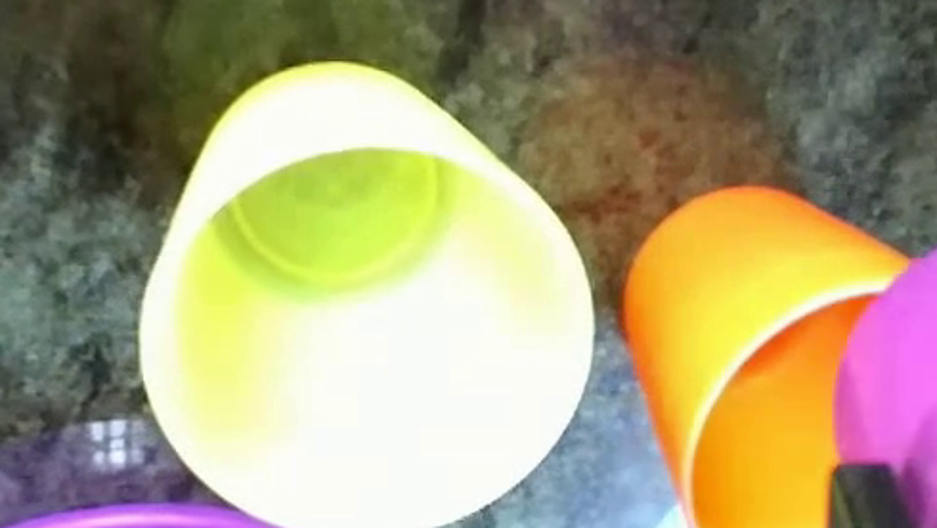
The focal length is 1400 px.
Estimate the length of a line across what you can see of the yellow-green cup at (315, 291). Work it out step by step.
Physical size ≈ 7.6 cm
Opposite edges: (173, 220), (568, 418)
Apparent size = √((568 − 173)² + (418 − 220)²) = 442 px
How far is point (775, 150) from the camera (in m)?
0.338
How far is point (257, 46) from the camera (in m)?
0.293
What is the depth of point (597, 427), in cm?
36.2
